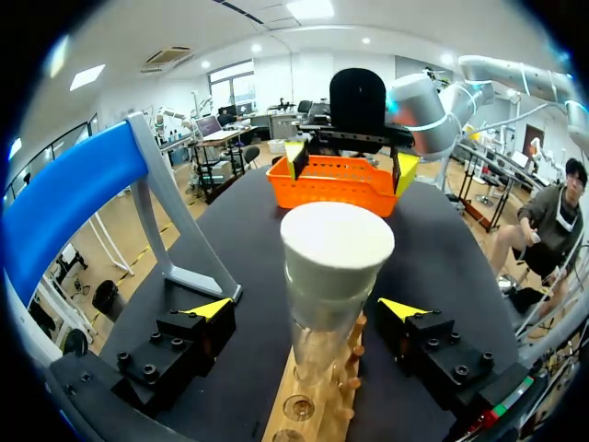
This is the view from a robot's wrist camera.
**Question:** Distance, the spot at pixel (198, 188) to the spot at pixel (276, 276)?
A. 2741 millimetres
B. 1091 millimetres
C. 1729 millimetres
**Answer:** A

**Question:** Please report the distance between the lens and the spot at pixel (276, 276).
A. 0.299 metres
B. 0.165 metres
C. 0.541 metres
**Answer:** A

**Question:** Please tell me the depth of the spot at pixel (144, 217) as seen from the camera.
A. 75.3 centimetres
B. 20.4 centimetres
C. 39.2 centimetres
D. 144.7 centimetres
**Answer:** B

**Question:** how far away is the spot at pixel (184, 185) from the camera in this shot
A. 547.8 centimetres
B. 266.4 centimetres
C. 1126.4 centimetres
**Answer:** B

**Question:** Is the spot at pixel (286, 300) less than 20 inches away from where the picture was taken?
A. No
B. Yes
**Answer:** B

